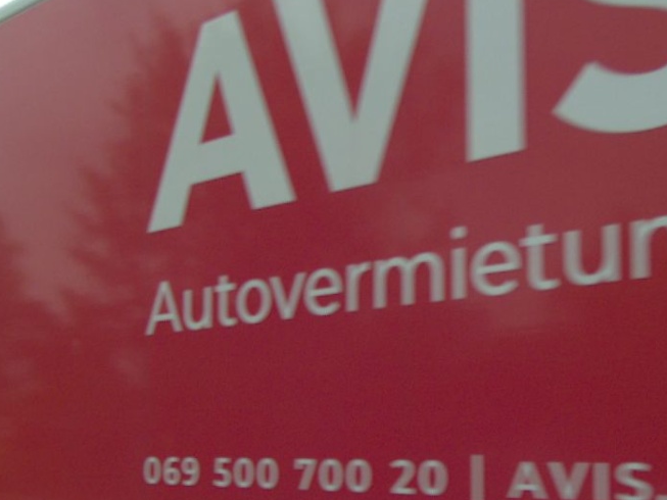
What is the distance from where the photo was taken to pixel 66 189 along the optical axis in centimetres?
363

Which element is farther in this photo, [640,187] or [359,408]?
[359,408]

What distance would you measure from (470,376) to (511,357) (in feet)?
0.38

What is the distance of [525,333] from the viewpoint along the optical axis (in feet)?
7.32

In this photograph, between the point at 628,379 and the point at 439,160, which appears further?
the point at 439,160

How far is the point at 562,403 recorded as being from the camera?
2109 mm

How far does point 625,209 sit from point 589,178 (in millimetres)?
118

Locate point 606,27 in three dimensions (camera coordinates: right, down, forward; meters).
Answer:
(0.56, -0.44, 2.19)

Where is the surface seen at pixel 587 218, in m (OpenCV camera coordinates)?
(0.53, -0.06, 2.15)

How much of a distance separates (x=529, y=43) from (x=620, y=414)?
813 millimetres

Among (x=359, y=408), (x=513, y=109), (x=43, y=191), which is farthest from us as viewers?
(x=43, y=191)

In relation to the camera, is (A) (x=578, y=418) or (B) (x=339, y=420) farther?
(B) (x=339, y=420)

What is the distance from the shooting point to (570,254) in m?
2.16

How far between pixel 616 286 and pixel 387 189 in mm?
650

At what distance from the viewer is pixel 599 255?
2.12m

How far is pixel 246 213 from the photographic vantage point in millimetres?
2849

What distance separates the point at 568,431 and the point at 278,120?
3.80ft

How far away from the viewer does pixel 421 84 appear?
8.13ft

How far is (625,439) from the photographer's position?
2004 millimetres

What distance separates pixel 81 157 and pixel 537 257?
1604mm

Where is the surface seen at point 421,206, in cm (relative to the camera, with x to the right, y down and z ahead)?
(21, -9, 244)

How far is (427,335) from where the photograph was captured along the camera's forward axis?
2.40m

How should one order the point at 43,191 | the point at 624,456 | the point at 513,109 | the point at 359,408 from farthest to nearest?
the point at 43,191, the point at 359,408, the point at 513,109, the point at 624,456
